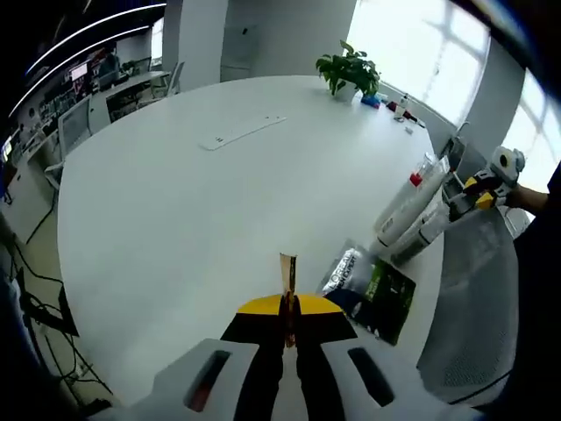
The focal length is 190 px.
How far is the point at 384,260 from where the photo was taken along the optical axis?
0.274m

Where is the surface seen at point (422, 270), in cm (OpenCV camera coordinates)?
(26.5, 11.5, 26.7)

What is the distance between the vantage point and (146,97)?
179.5cm

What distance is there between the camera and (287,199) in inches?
12.85

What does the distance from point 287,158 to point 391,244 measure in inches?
11.05

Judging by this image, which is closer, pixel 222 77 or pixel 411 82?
pixel 411 82

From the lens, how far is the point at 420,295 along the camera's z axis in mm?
234

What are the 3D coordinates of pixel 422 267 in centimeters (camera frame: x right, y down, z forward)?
(26.6, 11.0, 27.2)

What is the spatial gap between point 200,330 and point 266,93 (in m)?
0.894

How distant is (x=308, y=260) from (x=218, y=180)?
216mm

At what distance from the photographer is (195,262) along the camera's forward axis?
0.748 ft

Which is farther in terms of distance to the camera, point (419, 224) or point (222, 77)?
point (222, 77)

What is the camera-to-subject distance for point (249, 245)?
10.23 inches

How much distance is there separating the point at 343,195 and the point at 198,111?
0.553m

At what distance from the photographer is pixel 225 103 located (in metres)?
0.606

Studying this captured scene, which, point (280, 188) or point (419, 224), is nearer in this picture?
point (419, 224)

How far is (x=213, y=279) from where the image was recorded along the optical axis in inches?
8.60
